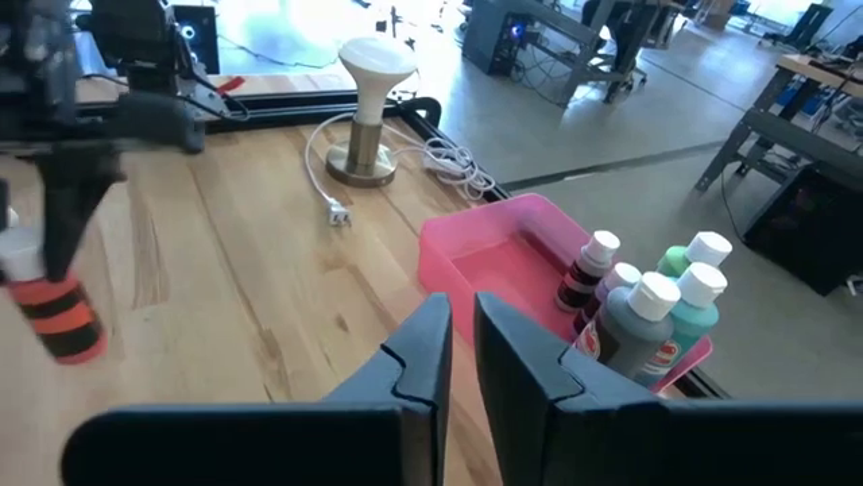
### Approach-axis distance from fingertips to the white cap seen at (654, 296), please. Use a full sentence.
The forward distance from the fingertips along the tool axis to the white cap seen at (654, 296) is 16.5 centimeters.

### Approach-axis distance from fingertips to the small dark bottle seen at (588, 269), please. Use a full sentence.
The forward distance from the fingertips along the tool axis to the small dark bottle seen at (588, 269) is 31.8 centimeters.

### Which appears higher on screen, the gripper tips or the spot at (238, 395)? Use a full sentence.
In the image, the gripper tips appear higher than the spot at (238, 395).

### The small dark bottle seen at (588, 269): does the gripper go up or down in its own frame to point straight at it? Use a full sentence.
In the end effector's frame, pointing straight at the small dark bottle seen at (588, 269) requires the gripper to move down.

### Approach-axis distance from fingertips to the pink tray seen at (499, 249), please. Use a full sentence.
The forward distance from the fingertips along the tool axis to the pink tray seen at (499, 249) is 41.6 centimeters.

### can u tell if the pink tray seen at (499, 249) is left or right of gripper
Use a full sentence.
To center on the pink tray seen at (499, 249), the arm must translate right.

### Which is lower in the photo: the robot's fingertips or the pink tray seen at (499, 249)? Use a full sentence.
In the photo, the robot's fingertips appear lower than the pink tray seen at (499, 249).

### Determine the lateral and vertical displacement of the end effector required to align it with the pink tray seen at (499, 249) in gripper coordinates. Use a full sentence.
The sideways and vertical offset from the gripper's axis to the pink tray seen at (499, 249) is 7.7 centimeters to the right and 15.0 centimeters down.

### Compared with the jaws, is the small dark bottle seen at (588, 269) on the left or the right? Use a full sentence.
From the hand's current position, the small dark bottle seen at (588, 269) is to the right.

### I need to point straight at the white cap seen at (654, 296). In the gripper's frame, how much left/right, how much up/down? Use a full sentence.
To line the gripper up with the white cap seen at (654, 296) in its own frame, it should move 14.0 centimeters to the right and 8.3 centimeters down.

